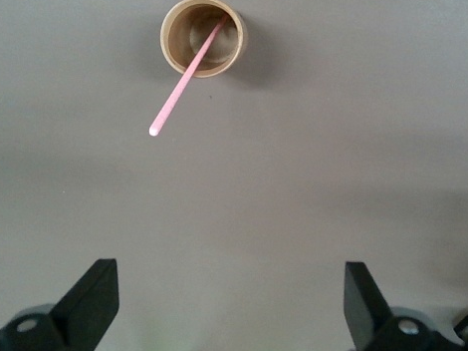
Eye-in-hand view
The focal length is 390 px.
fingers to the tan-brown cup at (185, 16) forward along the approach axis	27.7 cm.
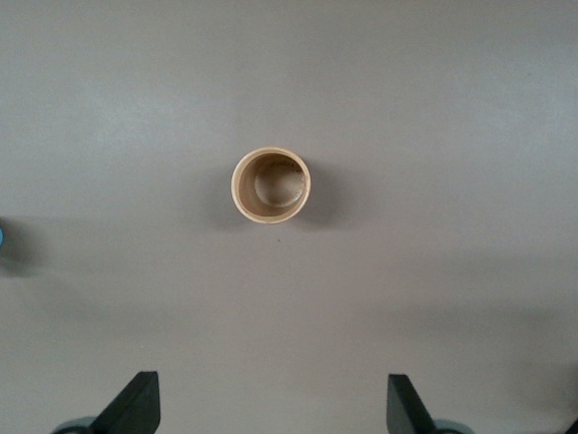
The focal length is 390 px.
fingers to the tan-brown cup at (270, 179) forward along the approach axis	36.4 cm.
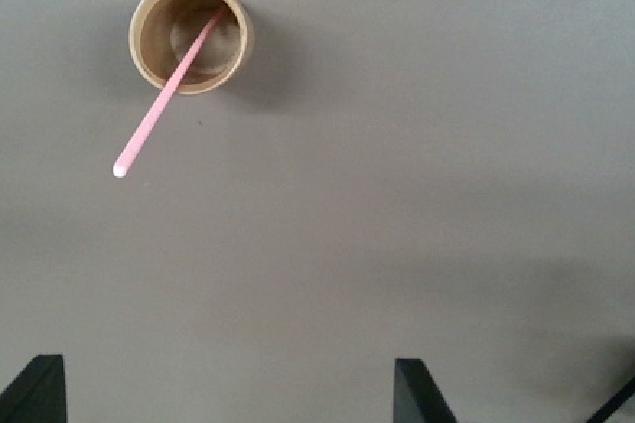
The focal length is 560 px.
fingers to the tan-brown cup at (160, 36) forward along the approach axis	31.1 cm.
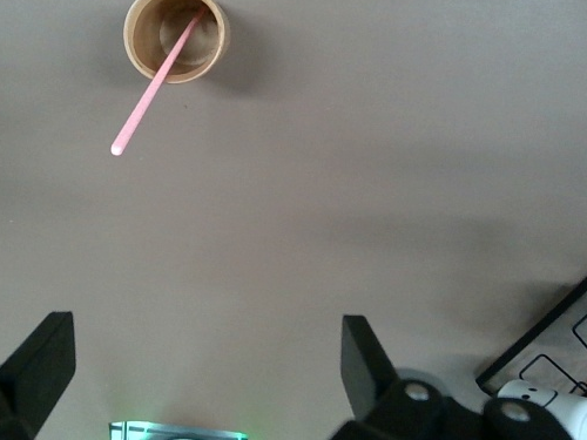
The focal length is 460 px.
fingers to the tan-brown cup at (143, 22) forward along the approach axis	25.6 cm.
